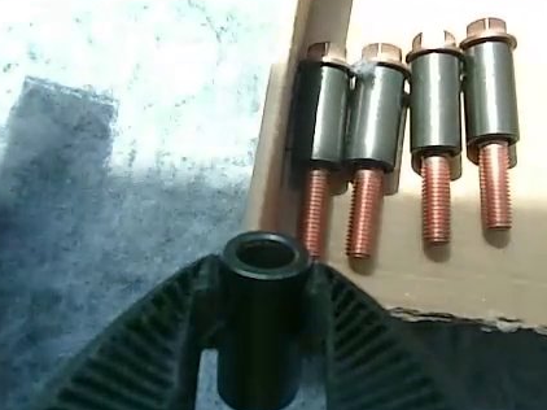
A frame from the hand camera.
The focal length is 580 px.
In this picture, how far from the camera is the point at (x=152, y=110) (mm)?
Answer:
215 millimeters
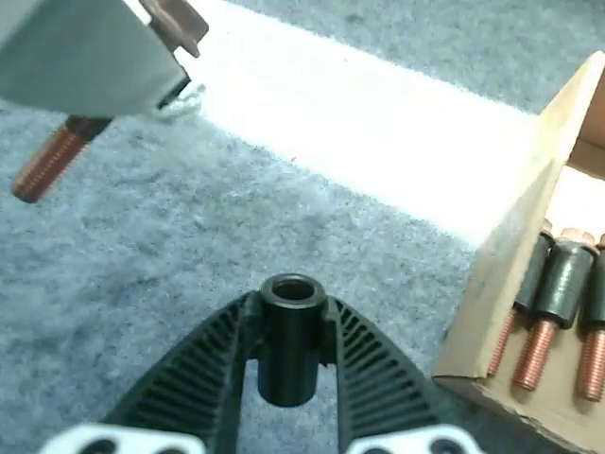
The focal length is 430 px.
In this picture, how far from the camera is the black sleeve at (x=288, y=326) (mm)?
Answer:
106 millimeters
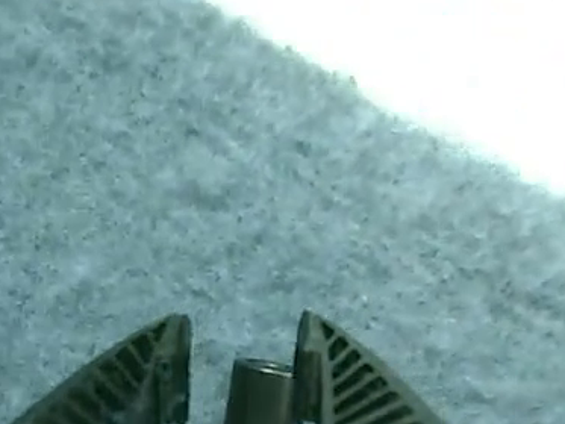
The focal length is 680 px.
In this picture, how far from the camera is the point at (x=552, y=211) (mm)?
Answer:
162 millimeters
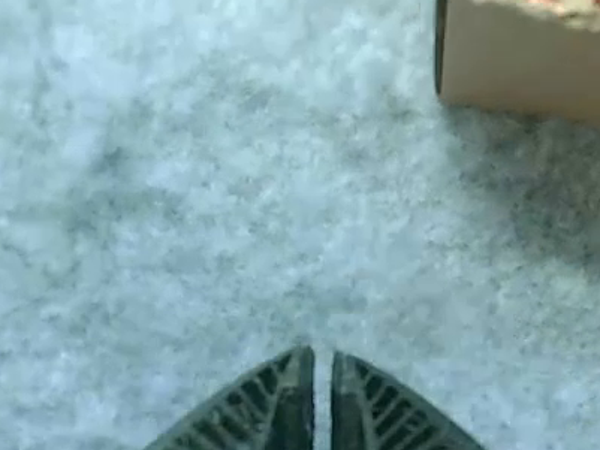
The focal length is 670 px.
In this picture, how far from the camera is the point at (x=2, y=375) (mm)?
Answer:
150 millimeters
